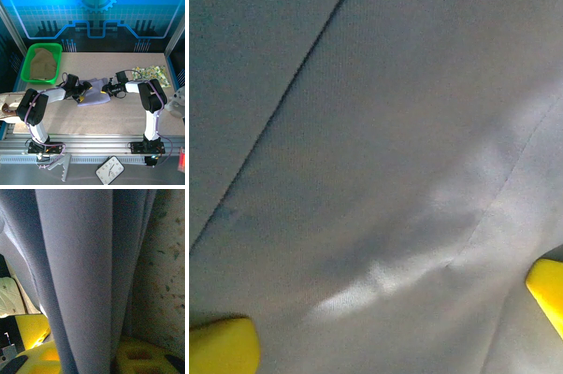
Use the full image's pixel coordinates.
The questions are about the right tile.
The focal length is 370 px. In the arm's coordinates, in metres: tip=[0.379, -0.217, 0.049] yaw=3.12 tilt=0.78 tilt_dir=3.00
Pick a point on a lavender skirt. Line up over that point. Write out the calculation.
Lavender skirt: at (409, 169)
Spot straight below the gripper: (358, 276)
Gap right in the image ≈ 0.021 m
Gap up in the image ≈ 0.029 m
Image right, in the arm's axes = (cos(yaw), sin(yaw)) = (cos(3.12), sin(3.12)) = (-1.000, 0.022)
Image up, in the arm's axes = (-sin(yaw), cos(yaw)) = (-0.022, -1.000)
Move = gap right · image right + gap up · image up = 0.021 · (-1.000, 0.022) + 0.029 · (-0.022, -1.000) = (-0.022, -0.029) m
Target = tip + move = (0.379, -0.217) + (-0.022, -0.029) = (0.357, -0.246) m
Distance to move = √((-0.022)² + (-0.029)²) = 0.036 m
Lined up before the move (within 0.02 m)? 0.036 ≥ 0.02, so no
